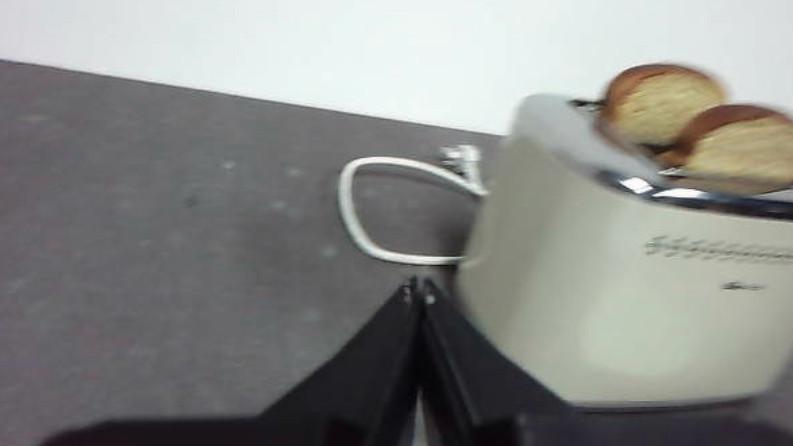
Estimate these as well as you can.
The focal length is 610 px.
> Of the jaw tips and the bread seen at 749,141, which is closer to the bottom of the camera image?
the jaw tips
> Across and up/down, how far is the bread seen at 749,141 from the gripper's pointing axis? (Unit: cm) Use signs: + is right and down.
(20.0, 4.0)
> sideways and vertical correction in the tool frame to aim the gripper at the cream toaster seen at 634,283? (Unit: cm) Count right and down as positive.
(12.7, 11.4)
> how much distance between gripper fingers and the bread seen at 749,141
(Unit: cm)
31.6
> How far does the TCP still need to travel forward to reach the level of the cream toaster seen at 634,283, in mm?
201
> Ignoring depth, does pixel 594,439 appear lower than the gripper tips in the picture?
yes
